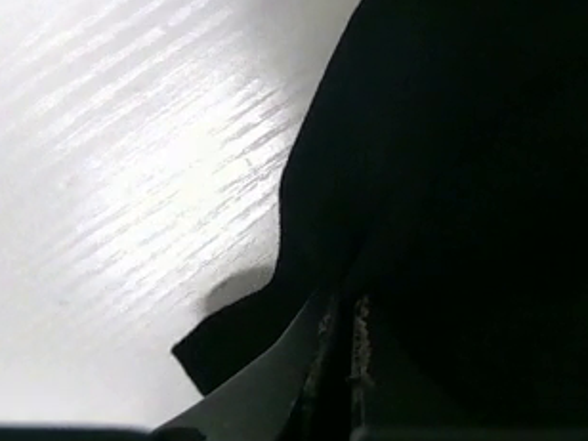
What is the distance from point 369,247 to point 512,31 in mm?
51

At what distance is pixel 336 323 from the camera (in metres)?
0.12

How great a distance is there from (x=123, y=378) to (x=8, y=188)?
0.05 meters

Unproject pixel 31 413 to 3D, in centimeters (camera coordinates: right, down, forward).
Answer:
(-6.3, 4.7, 19.1)

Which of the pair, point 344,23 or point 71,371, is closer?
point 344,23

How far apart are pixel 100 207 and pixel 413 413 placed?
0.346ft

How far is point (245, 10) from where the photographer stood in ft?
0.49

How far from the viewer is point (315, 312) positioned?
12.2cm

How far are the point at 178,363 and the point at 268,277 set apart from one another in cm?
3.2

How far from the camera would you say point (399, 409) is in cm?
8.2

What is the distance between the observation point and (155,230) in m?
0.17

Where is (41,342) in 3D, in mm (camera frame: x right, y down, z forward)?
(-58, 28, 183)

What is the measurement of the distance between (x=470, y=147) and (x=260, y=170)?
44 mm

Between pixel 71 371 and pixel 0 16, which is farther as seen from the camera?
pixel 71 371

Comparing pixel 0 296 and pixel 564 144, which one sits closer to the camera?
pixel 564 144

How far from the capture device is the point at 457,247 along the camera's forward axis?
154 millimetres

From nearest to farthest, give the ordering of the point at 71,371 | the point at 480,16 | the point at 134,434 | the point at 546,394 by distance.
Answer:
the point at 134,434, the point at 480,16, the point at 546,394, the point at 71,371

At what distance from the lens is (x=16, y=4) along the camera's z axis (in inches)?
6.09

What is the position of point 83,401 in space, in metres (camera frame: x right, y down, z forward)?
(-0.050, 0.044, 0.188)

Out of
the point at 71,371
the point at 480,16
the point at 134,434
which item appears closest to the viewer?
the point at 134,434

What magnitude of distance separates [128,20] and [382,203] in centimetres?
6.2

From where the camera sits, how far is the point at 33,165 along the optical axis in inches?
6.57

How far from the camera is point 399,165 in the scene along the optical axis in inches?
5.86
